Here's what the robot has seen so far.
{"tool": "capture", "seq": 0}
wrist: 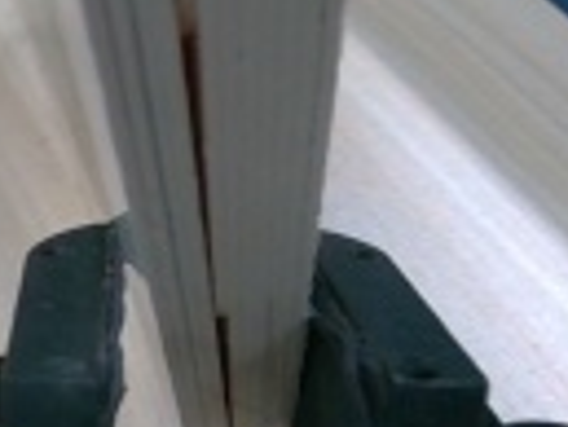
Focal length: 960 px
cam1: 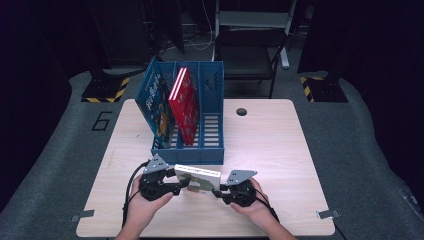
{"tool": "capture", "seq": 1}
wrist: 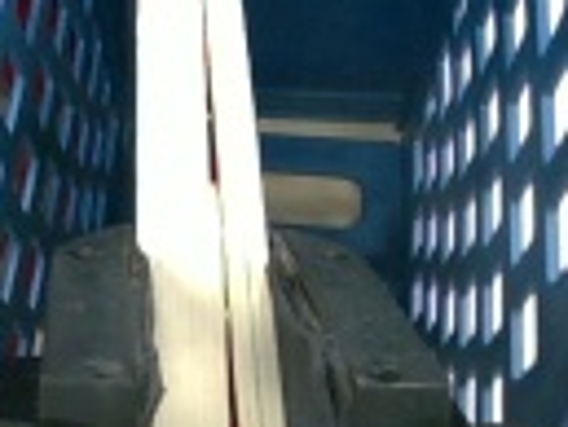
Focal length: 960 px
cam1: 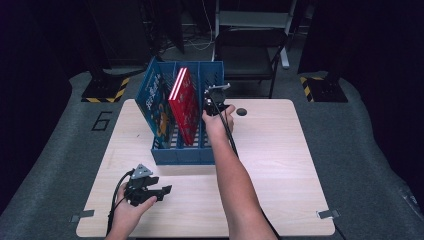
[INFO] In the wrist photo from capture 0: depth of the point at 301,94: 6.6 cm
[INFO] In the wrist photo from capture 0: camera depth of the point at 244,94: 6.4 cm
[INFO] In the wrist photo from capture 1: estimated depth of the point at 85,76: 21.6 cm
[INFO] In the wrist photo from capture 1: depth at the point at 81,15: 20.8 cm
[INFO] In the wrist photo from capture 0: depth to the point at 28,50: 20.3 cm
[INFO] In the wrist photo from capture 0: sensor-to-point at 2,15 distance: 21.0 cm
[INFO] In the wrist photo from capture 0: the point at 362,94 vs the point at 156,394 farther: The point at 362,94
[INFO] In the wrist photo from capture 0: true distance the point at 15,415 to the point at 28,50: 14.6 cm
